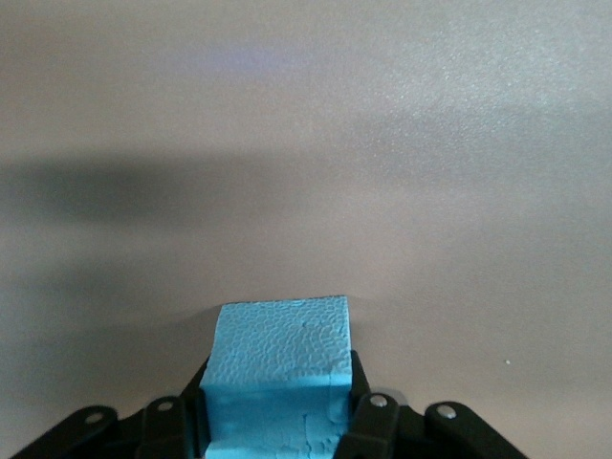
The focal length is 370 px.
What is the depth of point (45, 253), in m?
0.172
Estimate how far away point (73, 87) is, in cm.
15.4
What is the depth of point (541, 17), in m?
0.145
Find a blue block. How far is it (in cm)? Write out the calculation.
Position in the image: (277, 380)
Opposite edges: (203, 377), (351, 377)
Size in the image = 351 - 203 = 148 px
True size: about 5.1 cm
Distance from the camera = focal length * true size / size in the image = 370 * 5.1 / 148 = 12.7 cm
